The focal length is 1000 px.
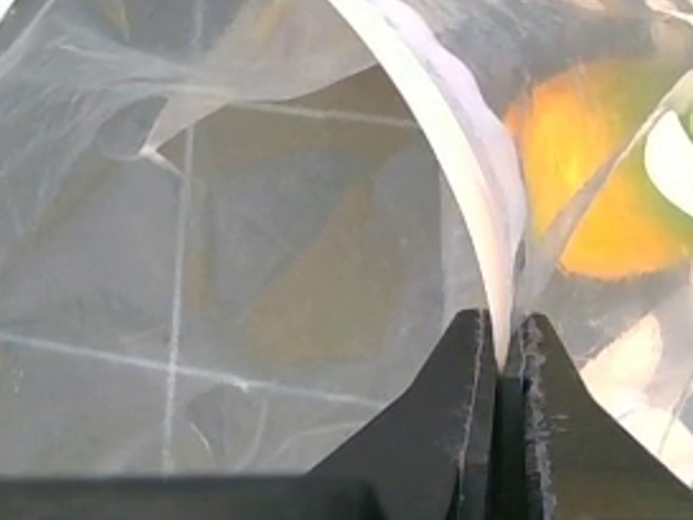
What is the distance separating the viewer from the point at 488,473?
0.278 feet

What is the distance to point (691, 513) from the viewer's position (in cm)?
7.6

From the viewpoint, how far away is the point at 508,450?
91 mm

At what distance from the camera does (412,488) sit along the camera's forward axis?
8.1 cm

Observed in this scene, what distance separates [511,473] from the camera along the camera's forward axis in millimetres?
85

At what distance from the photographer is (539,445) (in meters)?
0.090

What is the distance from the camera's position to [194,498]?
0.119 ft

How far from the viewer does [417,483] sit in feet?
0.268
